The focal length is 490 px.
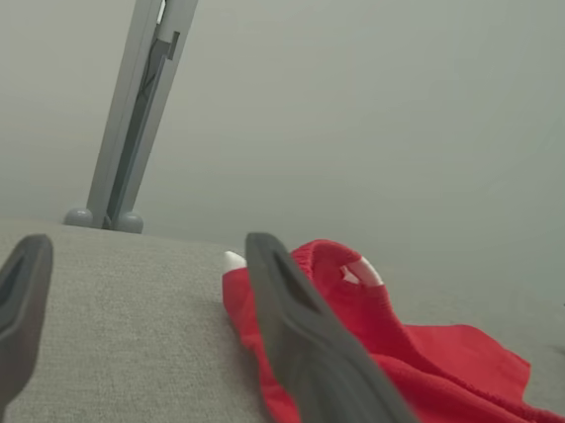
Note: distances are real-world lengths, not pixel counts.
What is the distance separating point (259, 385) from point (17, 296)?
218mm

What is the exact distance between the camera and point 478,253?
1011mm

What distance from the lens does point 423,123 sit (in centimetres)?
81.8

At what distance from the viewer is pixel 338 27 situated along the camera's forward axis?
686 mm

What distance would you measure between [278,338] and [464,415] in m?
0.231

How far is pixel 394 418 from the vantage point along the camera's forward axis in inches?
2.72

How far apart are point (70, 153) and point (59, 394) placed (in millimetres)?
458

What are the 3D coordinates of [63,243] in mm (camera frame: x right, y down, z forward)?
(-162, 24, 340)

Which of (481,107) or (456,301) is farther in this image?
(481,107)

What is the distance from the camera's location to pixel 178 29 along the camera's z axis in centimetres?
59.6

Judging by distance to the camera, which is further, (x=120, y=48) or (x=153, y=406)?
(x=120, y=48)

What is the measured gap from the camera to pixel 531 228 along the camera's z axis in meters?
1.028

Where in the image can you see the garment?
(414, 390)

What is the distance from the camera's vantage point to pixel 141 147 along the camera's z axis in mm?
651

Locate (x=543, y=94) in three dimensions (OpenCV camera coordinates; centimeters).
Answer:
(40.1, -18.6, 87.9)

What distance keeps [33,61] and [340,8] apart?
0.403m

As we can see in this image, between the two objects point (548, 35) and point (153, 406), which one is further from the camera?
point (548, 35)

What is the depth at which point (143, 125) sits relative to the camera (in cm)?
63.9
